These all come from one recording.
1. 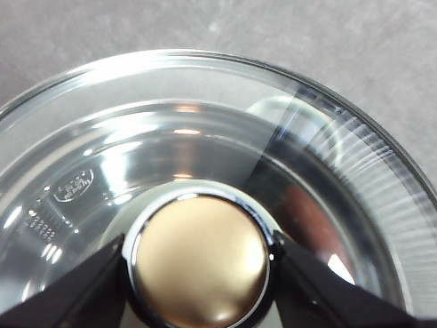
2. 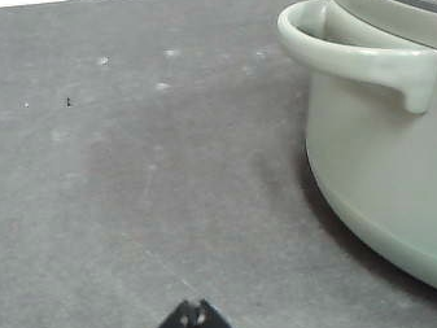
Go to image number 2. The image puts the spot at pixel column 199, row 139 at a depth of 16 inches.
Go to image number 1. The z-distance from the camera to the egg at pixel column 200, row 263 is 4 inches.
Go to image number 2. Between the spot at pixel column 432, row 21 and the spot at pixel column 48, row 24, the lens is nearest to the spot at pixel column 432, row 21.
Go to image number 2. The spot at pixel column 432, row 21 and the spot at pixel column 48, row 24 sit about 20 inches from each other.
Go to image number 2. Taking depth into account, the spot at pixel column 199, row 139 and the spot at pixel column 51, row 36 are 11 inches apart.
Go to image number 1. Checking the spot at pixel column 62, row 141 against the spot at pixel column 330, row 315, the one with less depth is the spot at pixel column 330, row 315.
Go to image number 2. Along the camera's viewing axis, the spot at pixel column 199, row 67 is 21 inches out.
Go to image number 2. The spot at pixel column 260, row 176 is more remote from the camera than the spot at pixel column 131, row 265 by 3 inches.
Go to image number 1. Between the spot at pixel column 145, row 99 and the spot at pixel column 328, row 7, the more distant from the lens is the spot at pixel column 328, row 7.
